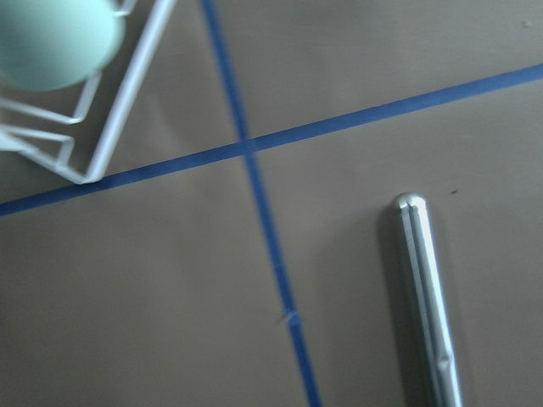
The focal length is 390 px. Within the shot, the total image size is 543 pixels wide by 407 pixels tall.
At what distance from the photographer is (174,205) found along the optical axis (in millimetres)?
306

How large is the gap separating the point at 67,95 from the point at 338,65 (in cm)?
20.7

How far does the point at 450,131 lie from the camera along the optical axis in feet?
0.912

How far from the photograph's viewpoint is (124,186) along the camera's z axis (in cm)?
30.9

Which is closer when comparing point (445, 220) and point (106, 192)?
point (445, 220)

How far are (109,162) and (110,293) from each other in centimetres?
10.6

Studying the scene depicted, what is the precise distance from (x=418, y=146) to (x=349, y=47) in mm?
86

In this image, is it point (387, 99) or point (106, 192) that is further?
point (106, 192)

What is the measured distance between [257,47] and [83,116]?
0.470 ft

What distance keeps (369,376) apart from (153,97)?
26.8 cm

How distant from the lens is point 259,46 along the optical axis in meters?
0.286

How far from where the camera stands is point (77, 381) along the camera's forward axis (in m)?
0.329

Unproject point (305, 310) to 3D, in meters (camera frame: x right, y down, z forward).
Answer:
(0.026, 0.080, 0.302)

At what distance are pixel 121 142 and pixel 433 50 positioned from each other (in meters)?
0.238

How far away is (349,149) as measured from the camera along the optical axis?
11.30 inches

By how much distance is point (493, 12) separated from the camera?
0.874ft

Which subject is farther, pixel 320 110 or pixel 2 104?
pixel 2 104

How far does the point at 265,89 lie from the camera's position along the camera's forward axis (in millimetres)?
289

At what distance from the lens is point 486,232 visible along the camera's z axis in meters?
0.282

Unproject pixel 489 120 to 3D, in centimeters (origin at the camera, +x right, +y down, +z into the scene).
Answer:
(15.2, -5.9, 27.4)

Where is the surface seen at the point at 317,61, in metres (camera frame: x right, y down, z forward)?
(0.033, -0.104, 0.283)
